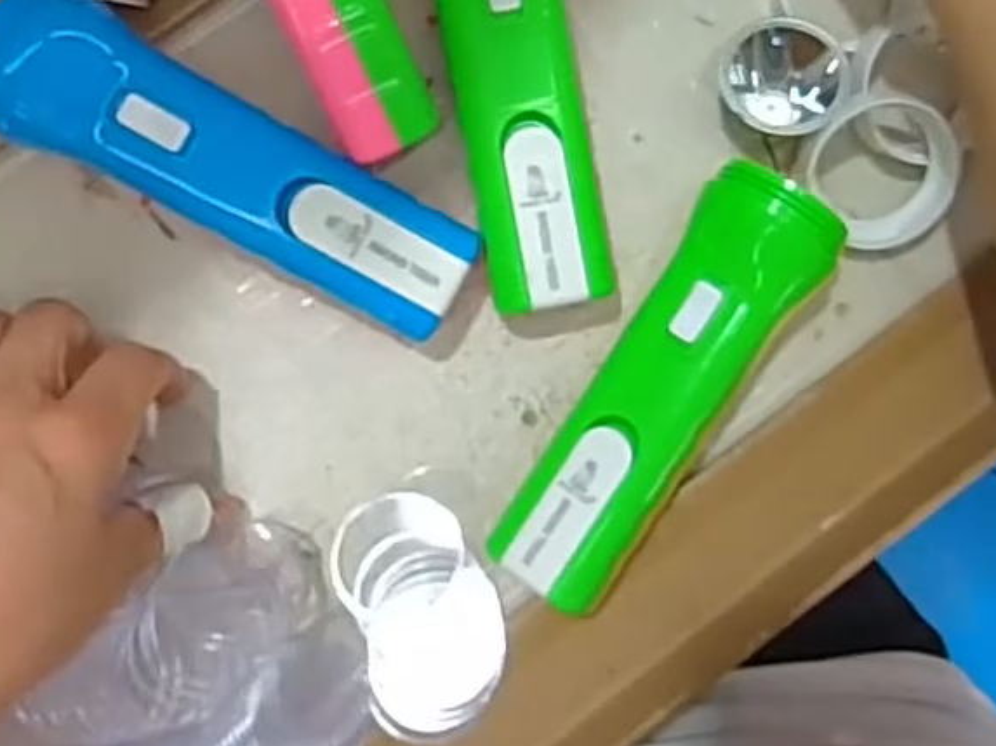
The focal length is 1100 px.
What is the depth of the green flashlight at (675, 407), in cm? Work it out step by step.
Edge pixels: (799, 185), (543, 600)
True size ≈ 16.5 cm
Size in the image = √((799 - 543)² + (600 - 185)²) = 488 px
Distance from the camera = focal length × true size / size in the image = 1100 × 16.5 / 488 = 37.2 cm
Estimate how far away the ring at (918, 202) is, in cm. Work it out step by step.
Edge pixels: (802, 171), (962, 171)
True size ≈ 5.6 cm
Size in the image = 962 - 802 = 160 px
Distance from the camera = focal length × true size / size in the image = 1100 × 5.6 / 160 = 38.5 cm
